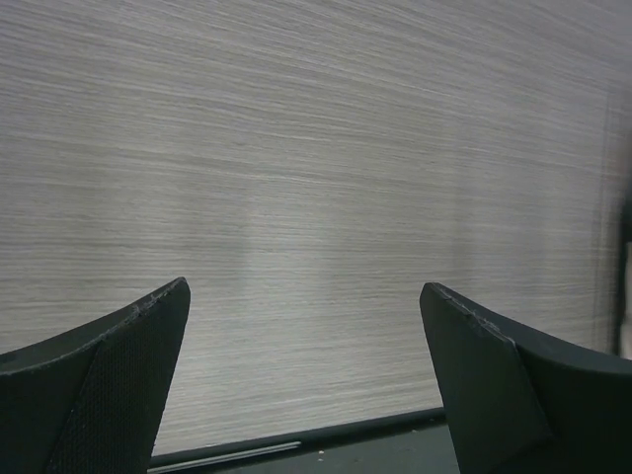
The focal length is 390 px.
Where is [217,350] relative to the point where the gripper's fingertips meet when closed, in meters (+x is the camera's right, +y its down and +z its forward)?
(-0.076, 0.071, 0.161)

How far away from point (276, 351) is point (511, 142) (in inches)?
13.78

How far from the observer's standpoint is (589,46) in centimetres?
50.0

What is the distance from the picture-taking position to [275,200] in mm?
327

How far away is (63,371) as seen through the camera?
0.071m

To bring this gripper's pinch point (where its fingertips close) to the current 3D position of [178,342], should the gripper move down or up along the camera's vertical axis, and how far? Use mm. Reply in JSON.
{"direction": "down", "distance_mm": 18}

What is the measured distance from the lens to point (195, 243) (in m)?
0.301

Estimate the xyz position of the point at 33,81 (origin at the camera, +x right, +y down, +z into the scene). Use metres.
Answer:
(-0.188, -0.105, 0.254)

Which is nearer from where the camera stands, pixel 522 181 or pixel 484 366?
pixel 484 366

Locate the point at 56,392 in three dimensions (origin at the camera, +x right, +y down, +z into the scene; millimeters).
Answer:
(-47, 27, 69)

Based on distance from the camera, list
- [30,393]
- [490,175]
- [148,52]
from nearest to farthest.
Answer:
[30,393] → [148,52] → [490,175]

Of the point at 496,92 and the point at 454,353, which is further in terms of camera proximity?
the point at 496,92

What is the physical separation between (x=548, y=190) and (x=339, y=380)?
347 mm

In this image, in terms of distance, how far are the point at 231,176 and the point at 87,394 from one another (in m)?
0.248

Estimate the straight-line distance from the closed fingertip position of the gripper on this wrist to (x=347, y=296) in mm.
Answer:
214

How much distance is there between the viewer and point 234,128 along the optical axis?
1.020ft

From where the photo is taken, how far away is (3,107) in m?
0.248

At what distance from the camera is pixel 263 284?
1.066 ft

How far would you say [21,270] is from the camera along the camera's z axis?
254 millimetres

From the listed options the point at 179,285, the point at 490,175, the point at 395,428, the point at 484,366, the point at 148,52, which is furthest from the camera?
the point at 490,175

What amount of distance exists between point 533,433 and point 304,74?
321 millimetres

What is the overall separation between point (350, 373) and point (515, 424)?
0.293 meters

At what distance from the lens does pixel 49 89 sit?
0.258 metres

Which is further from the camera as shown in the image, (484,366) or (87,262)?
(87,262)

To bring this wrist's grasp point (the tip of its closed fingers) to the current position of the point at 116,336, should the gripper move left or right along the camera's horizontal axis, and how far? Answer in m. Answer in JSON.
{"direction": "left", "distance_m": 0.044}

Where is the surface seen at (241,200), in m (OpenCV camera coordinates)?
(-0.061, -0.031, 0.315)

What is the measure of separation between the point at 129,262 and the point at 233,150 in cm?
11.6
